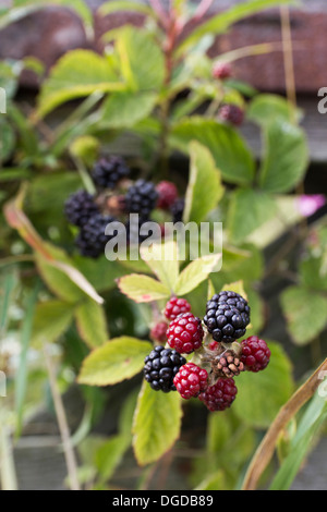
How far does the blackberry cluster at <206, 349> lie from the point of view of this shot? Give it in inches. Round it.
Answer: About 13 inches from the camera.
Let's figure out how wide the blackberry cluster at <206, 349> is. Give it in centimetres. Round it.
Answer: 5 centimetres wide.
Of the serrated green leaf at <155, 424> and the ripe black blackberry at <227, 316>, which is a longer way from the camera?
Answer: The serrated green leaf, I'd say.
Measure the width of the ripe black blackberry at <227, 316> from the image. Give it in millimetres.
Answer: Something like 19 millimetres.
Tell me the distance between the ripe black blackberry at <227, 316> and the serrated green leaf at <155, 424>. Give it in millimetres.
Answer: Looks like 102 millimetres.
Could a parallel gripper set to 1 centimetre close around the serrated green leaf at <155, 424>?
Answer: no
